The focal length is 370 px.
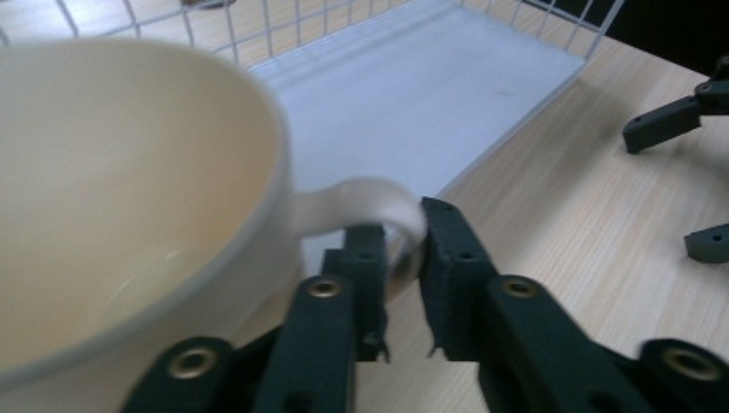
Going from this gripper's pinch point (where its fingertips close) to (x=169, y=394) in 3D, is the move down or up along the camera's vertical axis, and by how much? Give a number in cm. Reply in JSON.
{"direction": "down", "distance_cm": 1.9}

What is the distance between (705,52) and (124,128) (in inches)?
23.44

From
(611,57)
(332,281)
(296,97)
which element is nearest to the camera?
(332,281)

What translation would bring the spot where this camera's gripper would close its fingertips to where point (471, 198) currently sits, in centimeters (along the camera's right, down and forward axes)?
(5.1, -1.1, 9.9)

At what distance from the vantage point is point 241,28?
0.997 feet

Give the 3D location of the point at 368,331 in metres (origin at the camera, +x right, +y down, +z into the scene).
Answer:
(0.001, 0.026, 0.077)

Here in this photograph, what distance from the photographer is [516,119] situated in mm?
235

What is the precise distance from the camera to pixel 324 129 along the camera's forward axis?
21.6 cm

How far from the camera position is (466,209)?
0.206 metres

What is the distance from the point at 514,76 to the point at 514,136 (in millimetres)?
50

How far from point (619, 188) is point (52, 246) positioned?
0.290 meters

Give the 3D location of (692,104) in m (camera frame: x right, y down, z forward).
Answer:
(0.196, -0.060, 0.219)

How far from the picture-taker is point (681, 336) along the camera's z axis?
16.8cm

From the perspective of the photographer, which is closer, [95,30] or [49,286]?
[49,286]

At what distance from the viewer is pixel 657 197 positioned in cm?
22.5

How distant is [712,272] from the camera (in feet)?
0.631

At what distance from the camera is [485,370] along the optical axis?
74 mm

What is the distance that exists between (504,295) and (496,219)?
143 millimetres

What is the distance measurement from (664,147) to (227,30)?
0.340 meters

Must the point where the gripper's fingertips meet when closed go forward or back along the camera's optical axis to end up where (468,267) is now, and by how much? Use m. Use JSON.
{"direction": "back", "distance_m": 0.037}

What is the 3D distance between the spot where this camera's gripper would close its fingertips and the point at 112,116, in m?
0.102

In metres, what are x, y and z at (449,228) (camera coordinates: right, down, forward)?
(0.021, 0.005, 0.090)

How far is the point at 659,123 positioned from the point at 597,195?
63 millimetres

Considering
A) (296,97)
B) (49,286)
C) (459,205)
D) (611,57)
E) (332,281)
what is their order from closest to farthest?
(332,281)
(49,286)
(459,205)
(296,97)
(611,57)

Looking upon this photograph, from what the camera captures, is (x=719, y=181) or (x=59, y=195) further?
(x=719, y=181)

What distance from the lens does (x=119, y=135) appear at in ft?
0.427
